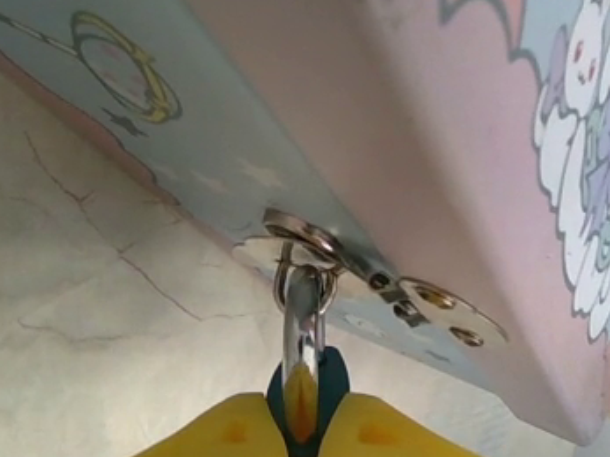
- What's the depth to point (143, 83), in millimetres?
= 69
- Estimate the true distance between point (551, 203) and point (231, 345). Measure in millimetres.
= 99
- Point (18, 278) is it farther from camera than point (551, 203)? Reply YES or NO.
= YES
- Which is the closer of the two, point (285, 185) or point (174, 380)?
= point (285, 185)
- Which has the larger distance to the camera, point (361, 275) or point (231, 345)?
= point (231, 345)
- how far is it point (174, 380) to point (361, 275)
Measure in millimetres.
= 73
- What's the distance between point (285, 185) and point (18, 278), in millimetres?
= 58
